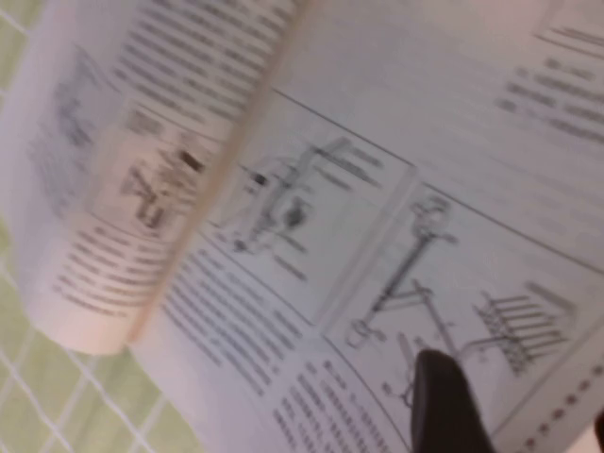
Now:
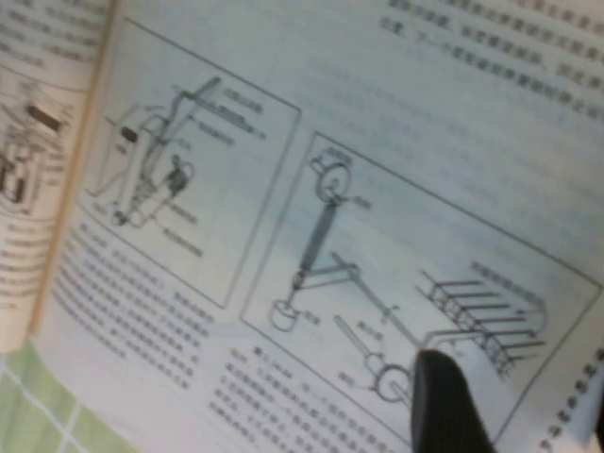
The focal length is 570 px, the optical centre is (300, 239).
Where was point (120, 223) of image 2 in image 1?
[238, 250]
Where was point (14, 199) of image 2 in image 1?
[150, 225]
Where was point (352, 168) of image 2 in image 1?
[448, 211]
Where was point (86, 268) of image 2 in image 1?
[199, 287]
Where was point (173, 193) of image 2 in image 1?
[289, 227]
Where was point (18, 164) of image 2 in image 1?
[160, 196]
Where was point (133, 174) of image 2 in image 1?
[256, 210]
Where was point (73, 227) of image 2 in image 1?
[191, 252]
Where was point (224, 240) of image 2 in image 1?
[329, 268]
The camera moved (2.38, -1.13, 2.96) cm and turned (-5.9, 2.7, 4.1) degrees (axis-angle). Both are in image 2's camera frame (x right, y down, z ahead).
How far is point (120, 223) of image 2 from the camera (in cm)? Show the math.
Same point in image 1: (238, 250)
Lens distortion: small
Without the rotation = (238, 250) rotated by (5.9, -2.7, -4.1) degrees = (209, 197)
Shift in x = 209 - 120 = 89 px
Pixels from centre = 209 - 300 = -91 px
Depth = (focal length * move right - pixels from centre * move ahead) / shift = (570 * 2.38 - (-91) * 2.96) / 89 = (1356.6 - (-269.36)) / 89 = 1625.96 / 89 = 18.3 cm
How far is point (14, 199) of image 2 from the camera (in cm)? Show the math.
Same point in image 1: (150, 225)
Lens distortion: small
Without the rotation = (150, 225) rotated by (5.9, -2.7, -4.1) degrees = (117, 177)
Shift in x = 117 - 14 = 103 px
Pixels from centre = 117 - 300 = -183 px
Depth = (focal length * move right - pixels from centre * move ahead) / shift = (570 * 2.38 - (-183) * 2.96) / 103 = (1356.6 - (-541.68)) / 103 = 1898.28 / 103 = 18.4 cm
